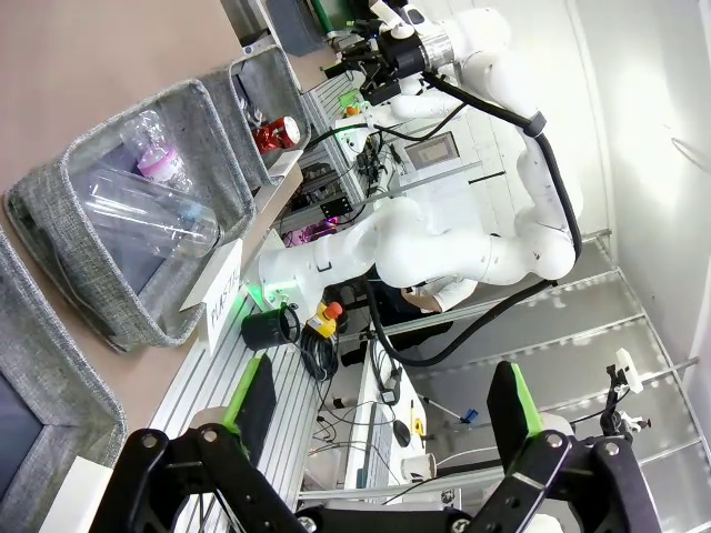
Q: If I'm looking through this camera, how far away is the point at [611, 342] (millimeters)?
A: Its depth is about 2537 mm.
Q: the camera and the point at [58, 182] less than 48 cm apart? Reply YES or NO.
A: YES.
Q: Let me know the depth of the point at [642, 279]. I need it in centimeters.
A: About 261.0 cm.
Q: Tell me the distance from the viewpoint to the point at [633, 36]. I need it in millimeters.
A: About 1826 mm from the camera.
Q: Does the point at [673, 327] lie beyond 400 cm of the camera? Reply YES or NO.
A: NO.
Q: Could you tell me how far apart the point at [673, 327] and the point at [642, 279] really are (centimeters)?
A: roughly 53.2 cm
